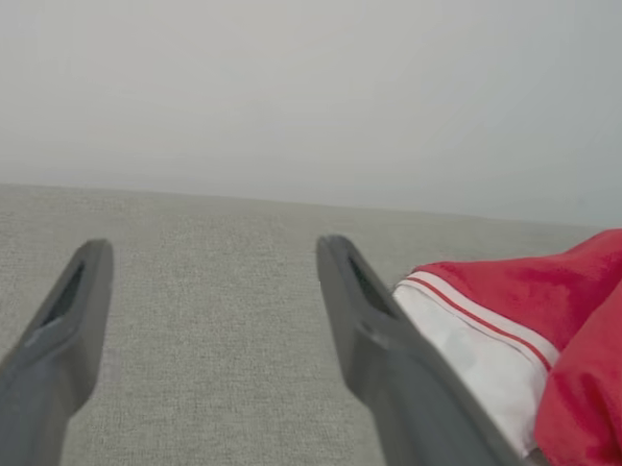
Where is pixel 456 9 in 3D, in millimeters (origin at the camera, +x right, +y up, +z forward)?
(166, 255, 598)

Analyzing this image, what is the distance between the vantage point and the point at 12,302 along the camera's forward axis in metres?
0.308

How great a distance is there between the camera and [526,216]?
79.6 cm

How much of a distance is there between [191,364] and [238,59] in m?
0.381

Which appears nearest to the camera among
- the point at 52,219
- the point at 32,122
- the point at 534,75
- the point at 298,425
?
the point at 298,425

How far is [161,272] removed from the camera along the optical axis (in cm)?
36.0

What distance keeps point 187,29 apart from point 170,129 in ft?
0.392

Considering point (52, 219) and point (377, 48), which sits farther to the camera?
point (377, 48)

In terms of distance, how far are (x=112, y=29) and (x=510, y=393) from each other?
48.3cm

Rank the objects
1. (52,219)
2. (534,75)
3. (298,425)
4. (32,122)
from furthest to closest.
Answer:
(534,75) → (32,122) → (52,219) → (298,425)

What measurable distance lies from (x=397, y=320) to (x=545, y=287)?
0.970 ft

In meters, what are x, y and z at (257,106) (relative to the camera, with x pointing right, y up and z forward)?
(-0.063, 0.149, 0.600)

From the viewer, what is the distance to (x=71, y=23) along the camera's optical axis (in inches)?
19.51

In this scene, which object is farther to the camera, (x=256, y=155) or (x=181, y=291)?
(x=256, y=155)

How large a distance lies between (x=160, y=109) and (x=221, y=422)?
15.90 inches

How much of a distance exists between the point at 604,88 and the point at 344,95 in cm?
34.5

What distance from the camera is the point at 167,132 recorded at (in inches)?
23.18

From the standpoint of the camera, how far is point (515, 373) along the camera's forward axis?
12.36 inches

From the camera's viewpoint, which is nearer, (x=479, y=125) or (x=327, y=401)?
(x=327, y=401)

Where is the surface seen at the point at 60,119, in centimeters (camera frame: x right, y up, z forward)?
(-28.8, 12.9, 54.8)

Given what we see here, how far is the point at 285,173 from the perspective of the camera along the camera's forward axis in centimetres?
65.8

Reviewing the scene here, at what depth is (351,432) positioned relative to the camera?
0.286 meters

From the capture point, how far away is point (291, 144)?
0.639m
